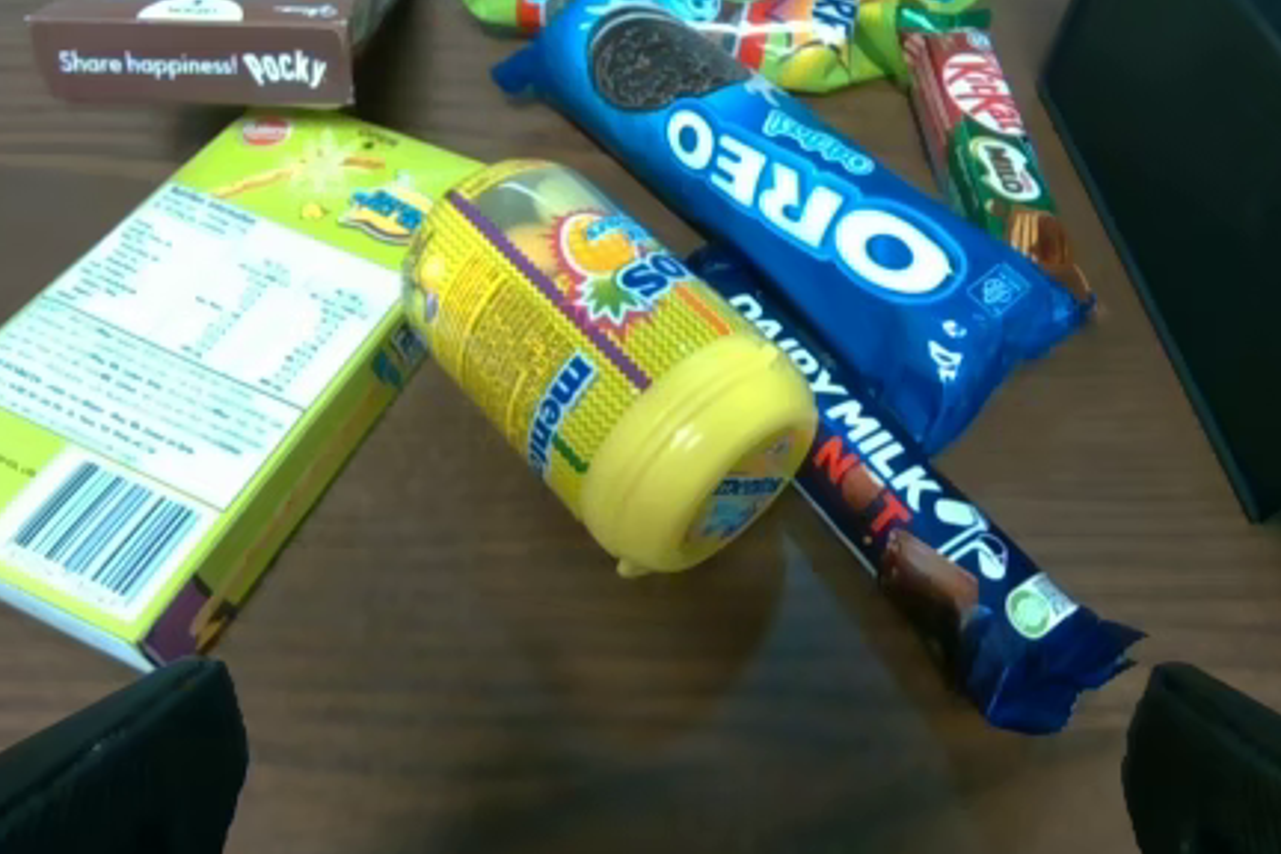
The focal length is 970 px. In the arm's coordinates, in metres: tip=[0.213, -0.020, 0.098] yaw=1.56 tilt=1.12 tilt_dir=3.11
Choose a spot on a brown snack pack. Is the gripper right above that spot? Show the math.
Brown snack pack: at (232, 16)
Going straight down, the gripper lands: below the image
Gap right in the image ≈ -0.111 m
Gap up in the image ≈ 0.187 m
Image right, in the arm's axes = (cos(yaw), sin(yaw)) = (cos(1.56), sin(1.56)) = (0.011, 1.000)
Image up, in the arm's axes = (-sin(yaw), cos(yaw)) = (-1.000, 0.011)
Move = gap right × image right + gap up × image up = -0.111 × (0.011, 1.000) + 0.187 × (-1.000, 0.011) = (-0.188, -0.109) m
Target = tip + move = (0.213, -0.020) + (-0.188, -0.109) = (0.025, -0.129) m
Distance to move = √((-0.188)² + (-0.109)²) = 0.217 m
Lined up (within 0.02 m)? 0.217 ≥ 0.02, so no
